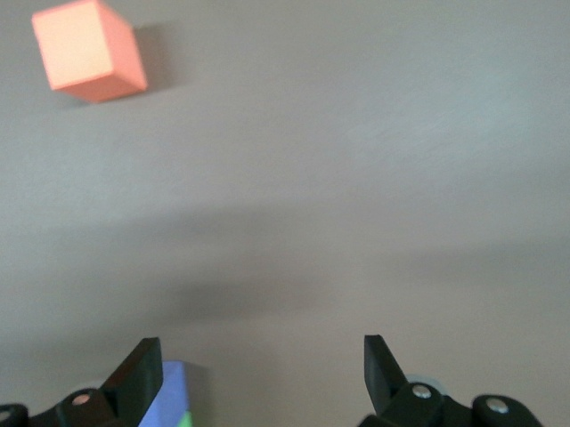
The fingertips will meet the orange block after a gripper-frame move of 0.153 m left, 0.187 m up and 0.143 m forward.
